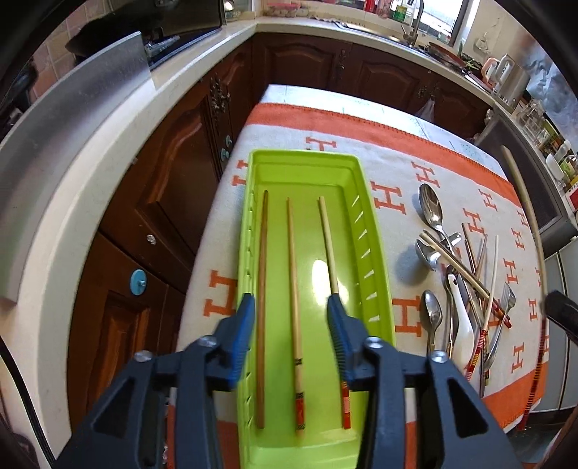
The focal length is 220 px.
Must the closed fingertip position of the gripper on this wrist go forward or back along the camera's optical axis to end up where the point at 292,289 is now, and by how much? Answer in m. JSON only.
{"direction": "forward", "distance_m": 0.071}

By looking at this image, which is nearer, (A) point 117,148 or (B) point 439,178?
(A) point 117,148

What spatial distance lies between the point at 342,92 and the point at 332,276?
0.84 m

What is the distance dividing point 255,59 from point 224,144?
0.42 m

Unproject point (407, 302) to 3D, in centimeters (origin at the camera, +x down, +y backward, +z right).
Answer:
(6.2, -20.5, 12.7)

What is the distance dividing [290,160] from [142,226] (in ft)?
0.71

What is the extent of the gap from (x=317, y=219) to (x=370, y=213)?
60 millimetres

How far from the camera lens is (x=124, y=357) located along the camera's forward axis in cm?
21.3

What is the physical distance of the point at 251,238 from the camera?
0.656ft

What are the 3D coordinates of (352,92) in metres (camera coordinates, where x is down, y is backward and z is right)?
(-0.614, -0.714, 0.259)

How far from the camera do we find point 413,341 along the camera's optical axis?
187 mm

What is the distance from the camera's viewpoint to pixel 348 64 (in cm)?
60.7

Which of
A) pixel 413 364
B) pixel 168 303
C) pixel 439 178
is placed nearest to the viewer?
pixel 413 364

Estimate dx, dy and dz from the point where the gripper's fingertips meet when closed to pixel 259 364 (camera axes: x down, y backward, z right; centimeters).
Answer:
(6.8, -3.8, -2.3)

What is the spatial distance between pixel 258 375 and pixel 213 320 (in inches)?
2.47

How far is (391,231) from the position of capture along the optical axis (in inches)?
9.48

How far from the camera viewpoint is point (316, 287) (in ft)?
0.67

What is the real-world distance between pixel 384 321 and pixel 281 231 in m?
0.13

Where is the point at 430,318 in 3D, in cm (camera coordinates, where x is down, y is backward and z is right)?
(7.9, -19.2, 15.3)

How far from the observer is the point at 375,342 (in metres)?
0.08

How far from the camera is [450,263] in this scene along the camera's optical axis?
209mm

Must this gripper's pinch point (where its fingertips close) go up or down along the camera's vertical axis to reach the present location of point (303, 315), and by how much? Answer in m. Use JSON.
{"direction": "down", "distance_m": 0.029}

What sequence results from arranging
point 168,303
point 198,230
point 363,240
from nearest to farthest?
point 363,240
point 168,303
point 198,230

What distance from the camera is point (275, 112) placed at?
0.33 m

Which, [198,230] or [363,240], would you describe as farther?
[198,230]

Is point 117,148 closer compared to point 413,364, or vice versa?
point 413,364

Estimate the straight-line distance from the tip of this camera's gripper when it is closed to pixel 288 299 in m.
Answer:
0.07
